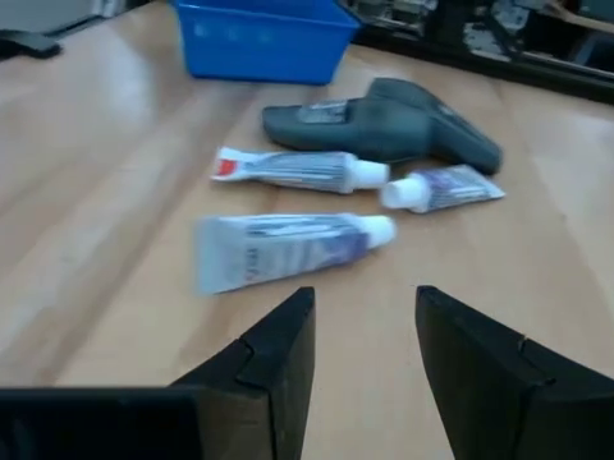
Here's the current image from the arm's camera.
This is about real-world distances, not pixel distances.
> Between pixel (605, 245) and pixel (466, 441), what's the distance?
0.250 metres
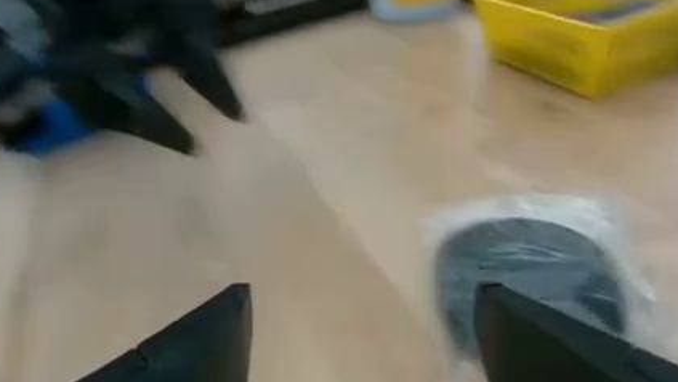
> Between pixel (127, 326) and pixel (300, 117), what's the distance?
0.269 metres
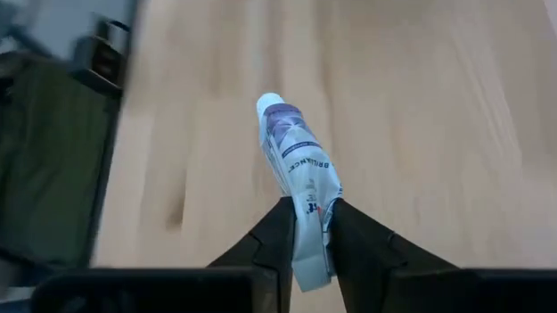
> Between pixel (495, 265) and pixel (253, 223), what's the distance?
0.183 metres
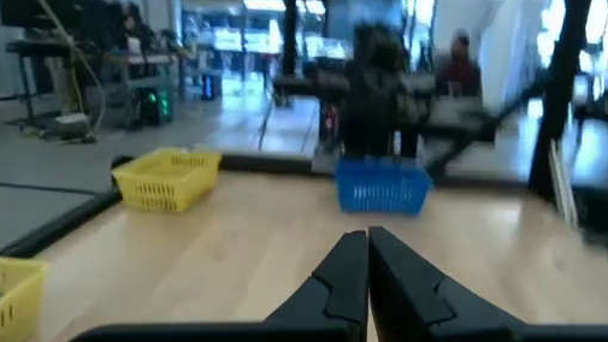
> Between pixel (441, 149) and pixel (554, 302), what's the distance?
0.403 metres
